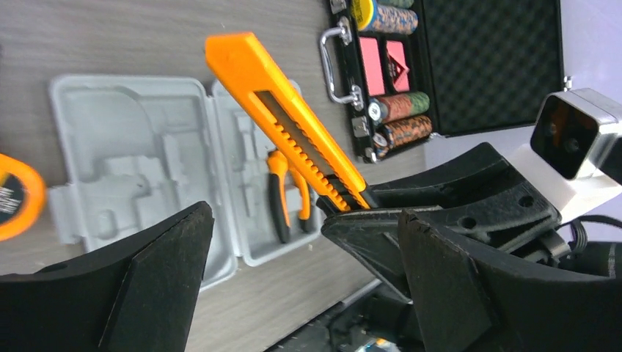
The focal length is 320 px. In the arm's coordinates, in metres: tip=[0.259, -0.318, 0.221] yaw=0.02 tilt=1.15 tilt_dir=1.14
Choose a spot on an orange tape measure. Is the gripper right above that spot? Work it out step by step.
Orange tape measure: at (22, 185)
Going straight down, the gripper lands at: (161, 210)
Offset right in the image: about -0.094 m
Offset up in the image: about 0.018 m
Image right, in the arm's axes = (cos(yaw), sin(yaw)) = (cos(0.02), sin(0.02)) = (1.000, 0.020)
Image up, in the arm's axes = (-sin(yaw), cos(yaw)) = (-0.020, 1.000)
Move = offset right * image right + offset up * image up = -0.094 * (1.000, 0.020) + 0.018 * (-0.020, 1.000) = (-0.094, 0.016) m
Goal = tip + move = (0.259, -0.318) + (-0.094, 0.016) = (0.165, -0.302) m
Distance to move = sqrt((-0.094)^2 + 0.016^2) = 0.095 m
Lined up (within 0.02 m)? 0.095 >= 0.02, so no
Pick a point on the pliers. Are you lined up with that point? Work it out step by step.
Pliers: at (279, 166)
Going straight down, the gripper lands at: (161, 210)
Offset right in the image: about 0.126 m
Offset up in the image: about 0.048 m
Image right, in the arm's axes = (cos(yaw), sin(yaw)) = (cos(0.02), sin(0.02)) = (1.000, 0.020)
Image up, in the arm's axes = (-sin(yaw), cos(yaw)) = (-0.020, 1.000)
Move = offset right * image right + offset up * image up = 0.126 * (1.000, 0.020) + 0.048 * (-0.020, 1.000) = (0.125, 0.051) m
Goal = tip + move = (0.259, -0.318) + (0.125, 0.051) = (0.384, -0.267) m
Distance to move = sqrt(0.125^2 + 0.051^2) = 0.135 m
Lined up (within 0.02 m)? 0.135 >= 0.02, so no
